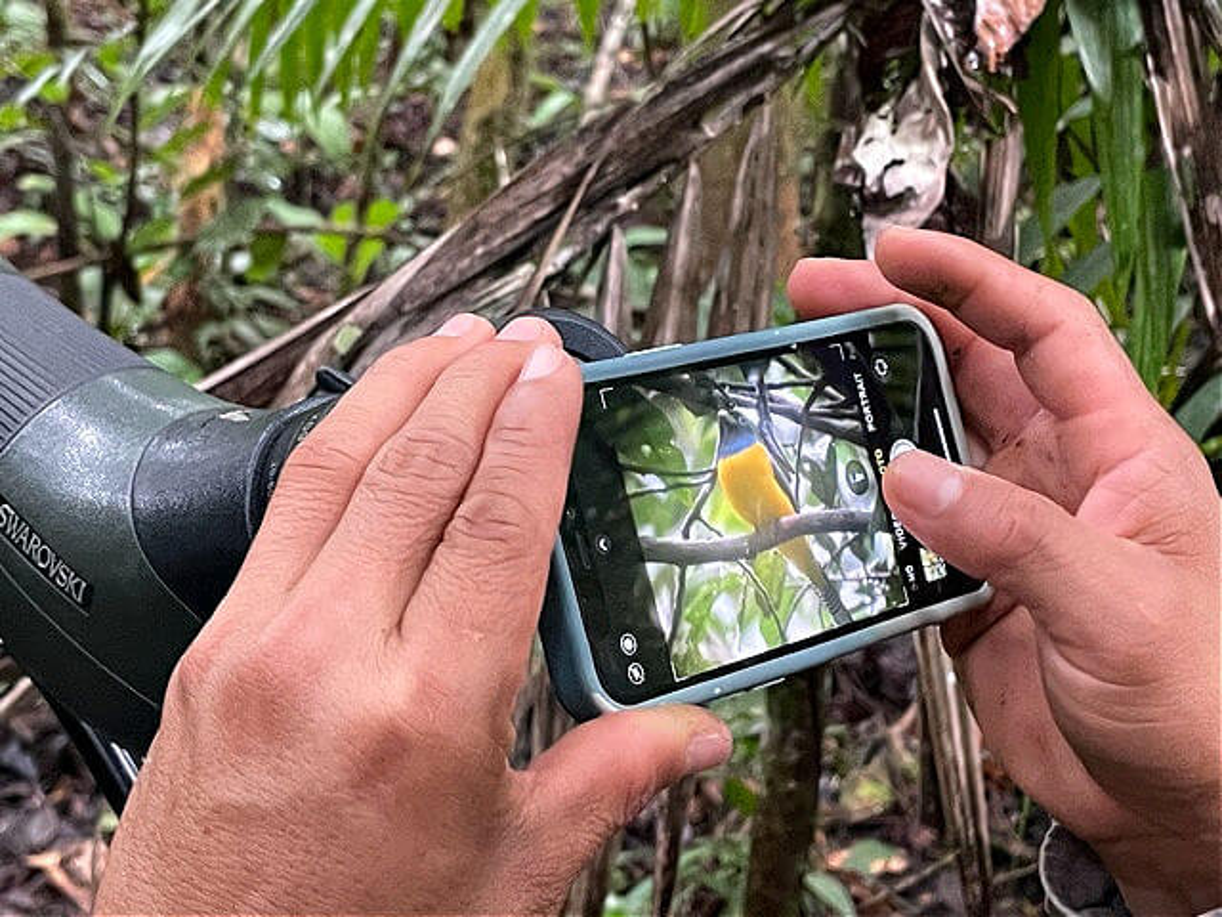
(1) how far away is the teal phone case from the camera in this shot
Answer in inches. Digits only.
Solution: 22.6
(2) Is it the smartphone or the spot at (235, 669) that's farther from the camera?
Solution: smartphone
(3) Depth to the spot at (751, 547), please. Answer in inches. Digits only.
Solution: 25.0
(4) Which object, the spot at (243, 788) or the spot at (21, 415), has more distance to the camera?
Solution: spot at (21, 415)
